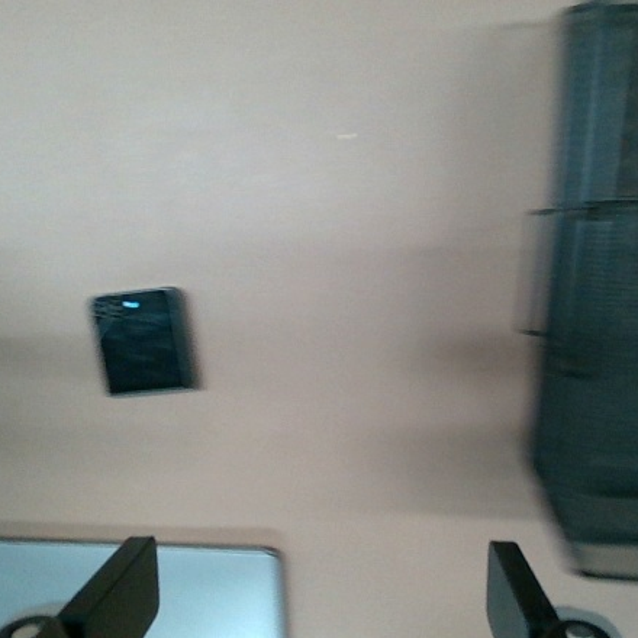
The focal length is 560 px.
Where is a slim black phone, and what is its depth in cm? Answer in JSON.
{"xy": [139, 325], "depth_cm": 45.1}
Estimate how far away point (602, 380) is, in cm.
42.1
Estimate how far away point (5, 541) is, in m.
0.508
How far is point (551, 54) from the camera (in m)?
0.384
